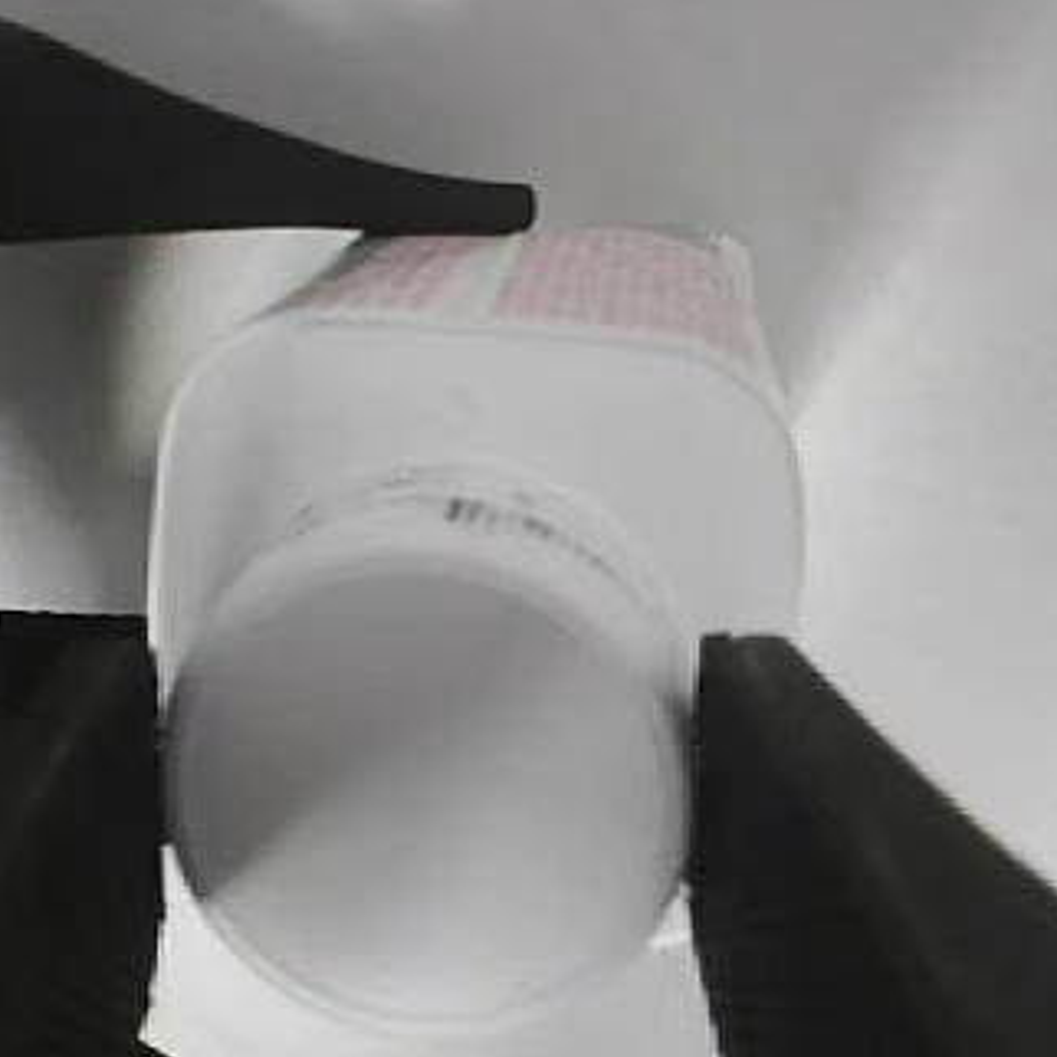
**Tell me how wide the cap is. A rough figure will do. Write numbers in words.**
Four centimetres

